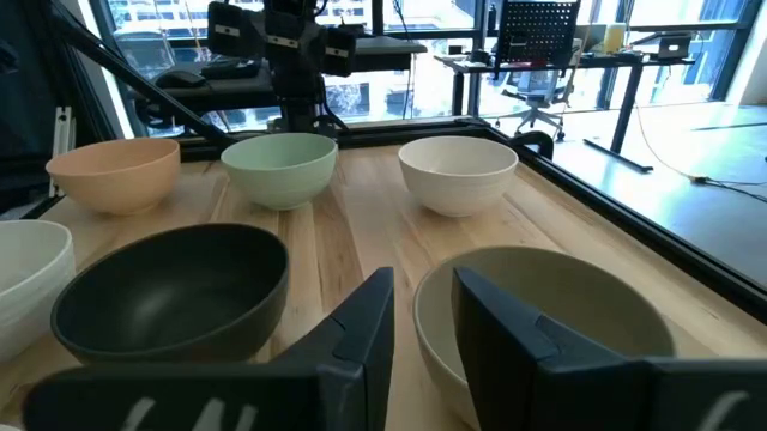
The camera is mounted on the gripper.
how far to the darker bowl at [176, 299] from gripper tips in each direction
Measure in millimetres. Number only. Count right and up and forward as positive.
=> (-199, -133, 196)
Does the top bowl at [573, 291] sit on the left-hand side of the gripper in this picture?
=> no
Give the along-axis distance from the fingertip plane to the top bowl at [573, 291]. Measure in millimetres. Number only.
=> 154
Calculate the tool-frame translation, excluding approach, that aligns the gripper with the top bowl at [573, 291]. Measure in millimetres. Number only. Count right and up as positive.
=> (124, -98)
